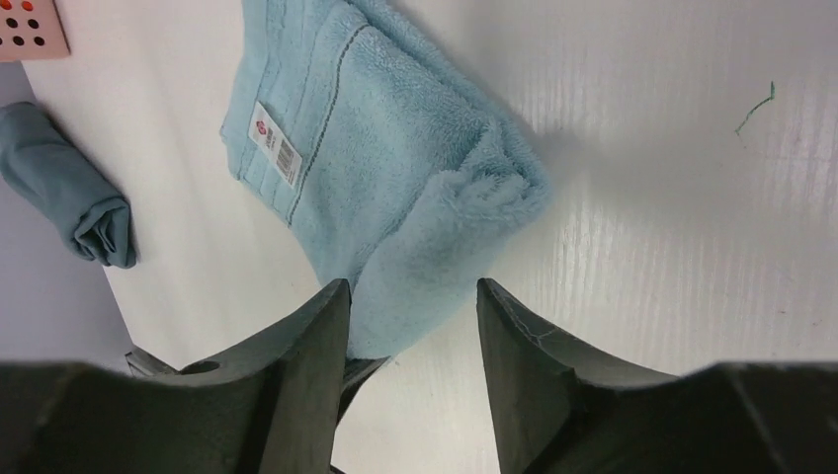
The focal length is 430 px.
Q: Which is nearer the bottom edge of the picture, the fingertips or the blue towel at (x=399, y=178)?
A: the fingertips
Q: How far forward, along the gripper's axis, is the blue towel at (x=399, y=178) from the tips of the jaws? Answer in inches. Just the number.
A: 3
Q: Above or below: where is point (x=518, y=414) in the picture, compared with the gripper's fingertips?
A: below
